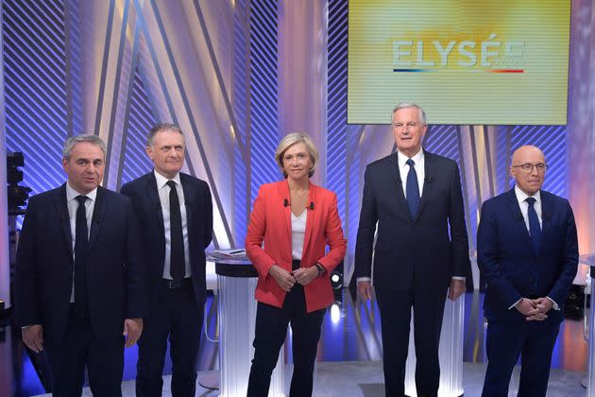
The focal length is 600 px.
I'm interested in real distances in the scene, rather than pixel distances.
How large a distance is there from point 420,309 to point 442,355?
0.70 metres

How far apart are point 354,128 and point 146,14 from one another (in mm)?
2563

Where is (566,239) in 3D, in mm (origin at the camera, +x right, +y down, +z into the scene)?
(1207, 185, 2688)

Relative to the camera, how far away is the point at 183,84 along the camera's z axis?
20.6 ft

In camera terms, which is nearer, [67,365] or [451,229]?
[67,365]

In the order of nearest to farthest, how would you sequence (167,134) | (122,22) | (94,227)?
(94,227), (167,134), (122,22)

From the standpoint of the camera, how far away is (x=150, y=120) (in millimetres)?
6324

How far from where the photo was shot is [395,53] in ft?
21.5

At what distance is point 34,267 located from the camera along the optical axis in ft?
7.41

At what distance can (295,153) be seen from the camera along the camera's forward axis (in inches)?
103

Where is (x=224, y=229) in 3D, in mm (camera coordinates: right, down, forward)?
(-794, 333, 6488)

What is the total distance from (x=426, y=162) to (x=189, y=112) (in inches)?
155

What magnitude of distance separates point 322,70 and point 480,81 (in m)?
1.76

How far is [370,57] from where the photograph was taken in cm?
656

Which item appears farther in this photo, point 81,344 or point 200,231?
point 200,231

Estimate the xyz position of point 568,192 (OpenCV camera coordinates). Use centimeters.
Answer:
(293, -7, 647)

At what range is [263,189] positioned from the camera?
271cm

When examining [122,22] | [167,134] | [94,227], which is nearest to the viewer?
[94,227]

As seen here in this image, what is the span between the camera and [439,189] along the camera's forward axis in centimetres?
279

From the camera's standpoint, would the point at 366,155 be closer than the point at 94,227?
No

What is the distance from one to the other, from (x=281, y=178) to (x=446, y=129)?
6.47ft

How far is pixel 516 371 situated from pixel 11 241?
4552mm

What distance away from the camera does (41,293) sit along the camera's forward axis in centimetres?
226
